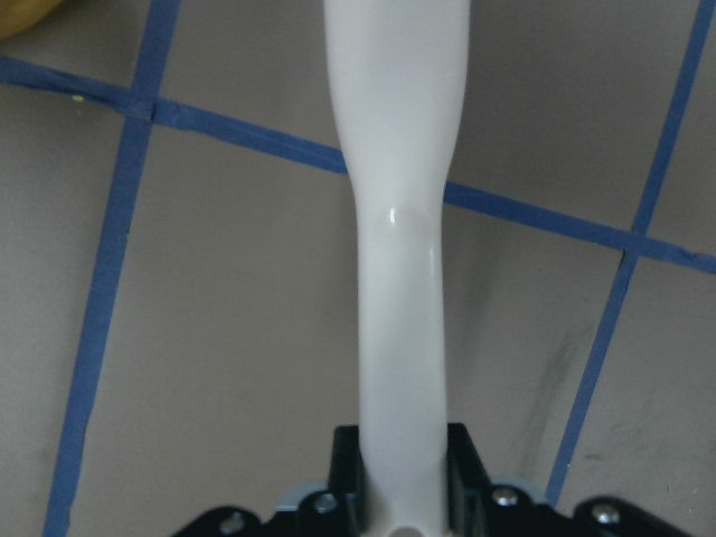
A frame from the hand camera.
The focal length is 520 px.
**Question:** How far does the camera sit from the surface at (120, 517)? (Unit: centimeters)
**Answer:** 22.8 centimeters

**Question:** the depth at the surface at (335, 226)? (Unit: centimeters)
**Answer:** 22.8 centimeters

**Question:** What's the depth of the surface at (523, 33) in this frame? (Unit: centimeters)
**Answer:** 23.3 centimeters

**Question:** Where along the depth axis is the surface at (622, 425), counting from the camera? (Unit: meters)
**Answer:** 0.290 meters

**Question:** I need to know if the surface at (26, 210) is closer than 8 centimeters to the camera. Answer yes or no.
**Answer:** No

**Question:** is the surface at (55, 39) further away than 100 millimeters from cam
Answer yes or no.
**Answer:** Yes

